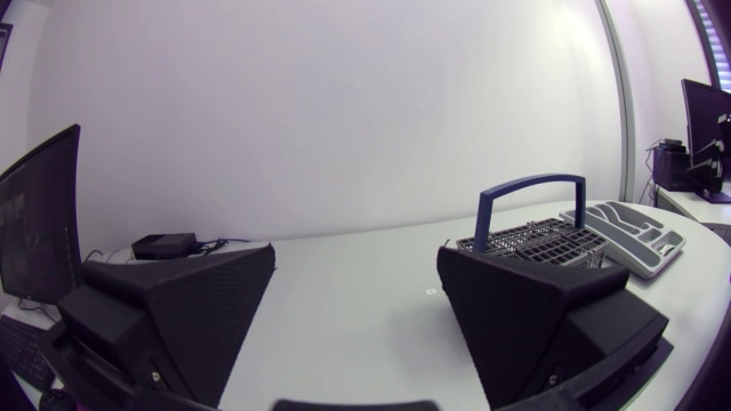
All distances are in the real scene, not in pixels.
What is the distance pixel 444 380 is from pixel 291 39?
0.891 metres

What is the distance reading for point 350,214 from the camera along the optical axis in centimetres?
80.5

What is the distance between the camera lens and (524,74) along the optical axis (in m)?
0.750

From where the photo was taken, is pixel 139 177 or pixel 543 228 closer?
pixel 543 228

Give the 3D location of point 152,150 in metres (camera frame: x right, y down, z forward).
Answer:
(-0.743, -0.133, 0.733)

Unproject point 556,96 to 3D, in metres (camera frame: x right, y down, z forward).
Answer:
(0.819, -0.364, 0.767)

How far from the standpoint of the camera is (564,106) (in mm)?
775

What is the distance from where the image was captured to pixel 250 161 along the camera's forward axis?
76.2cm

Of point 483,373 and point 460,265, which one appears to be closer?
point 483,373

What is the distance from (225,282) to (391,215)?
764 millimetres

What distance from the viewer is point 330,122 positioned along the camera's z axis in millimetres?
754

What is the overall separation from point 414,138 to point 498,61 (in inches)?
17.48

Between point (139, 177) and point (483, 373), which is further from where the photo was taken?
point (139, 177)

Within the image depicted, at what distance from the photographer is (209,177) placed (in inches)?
30.04

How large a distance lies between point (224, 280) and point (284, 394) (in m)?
0.285

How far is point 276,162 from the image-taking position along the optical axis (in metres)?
0.766

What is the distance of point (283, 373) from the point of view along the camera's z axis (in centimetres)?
26.8

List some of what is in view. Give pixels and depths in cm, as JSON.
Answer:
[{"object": "basket", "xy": [537, 233], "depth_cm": 32.7}]
